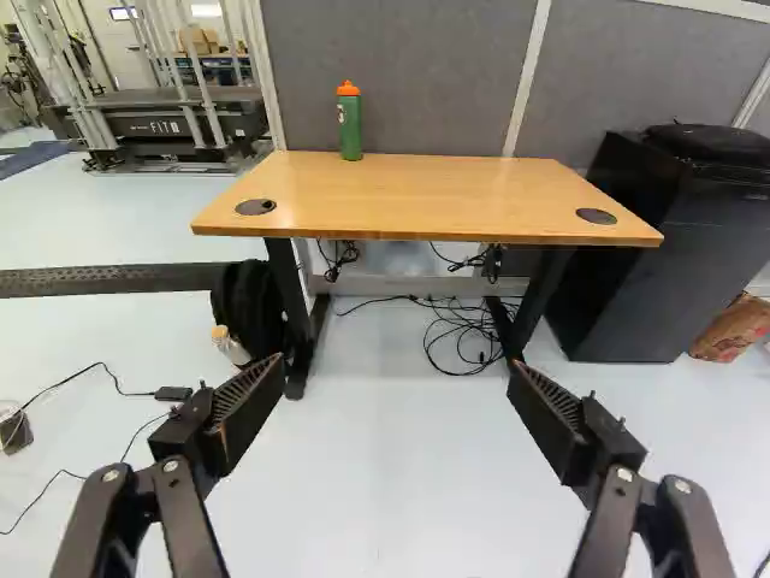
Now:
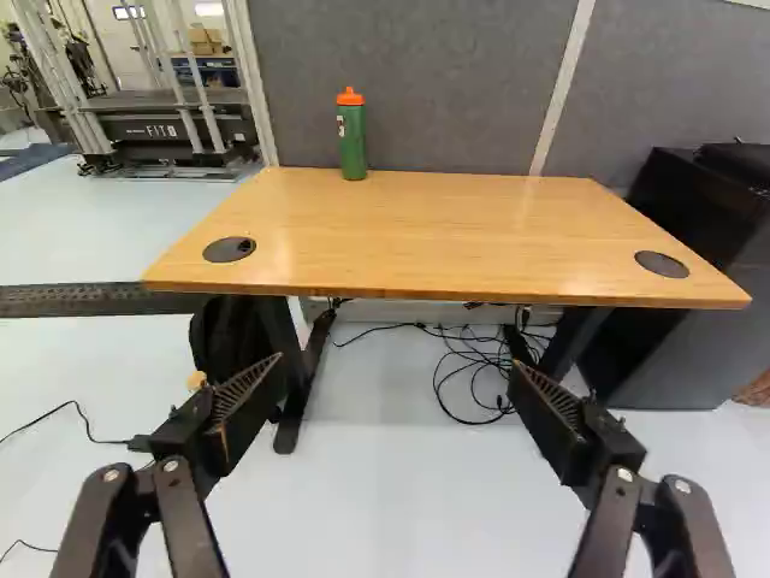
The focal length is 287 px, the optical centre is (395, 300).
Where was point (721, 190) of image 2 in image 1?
[656, 162]
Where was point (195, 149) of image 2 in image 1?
[197, 145]
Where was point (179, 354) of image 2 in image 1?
[195, 323]
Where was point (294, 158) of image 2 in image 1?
[299, 143]
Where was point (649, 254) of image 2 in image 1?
[587, 210]
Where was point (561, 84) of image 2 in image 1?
[525, 78]
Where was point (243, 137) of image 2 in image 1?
[243, 133]
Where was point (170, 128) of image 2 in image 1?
[173, 124]
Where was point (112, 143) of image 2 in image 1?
[117, 139]
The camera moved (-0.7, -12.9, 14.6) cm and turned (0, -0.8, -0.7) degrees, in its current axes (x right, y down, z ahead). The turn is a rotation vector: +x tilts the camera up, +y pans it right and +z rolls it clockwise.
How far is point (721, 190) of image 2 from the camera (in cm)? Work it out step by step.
Match in image 1: (656, 162)
Lens distortion: too large to triangulate
Estimated depth ~ 67.0 cm
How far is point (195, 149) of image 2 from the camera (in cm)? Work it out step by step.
Match in image 1: (197, 145)
Lens distortion: small
Without the rotation = (197, 145) rotated by (0, 0.8, 0.7) degrees = (205, 144)
Disparity in x = 205 - 195 = 10 px
Pixels from centre = 205 - 395 = -190 px
Depth = (focal length * move right - pixels from centre * move ahead) / disparity = (287 * (-0.7) - (-190) * 14.6) / 10 = (-200.9 - (-2774)) / 10 = 2573.1 / 10 = 257.3 cm
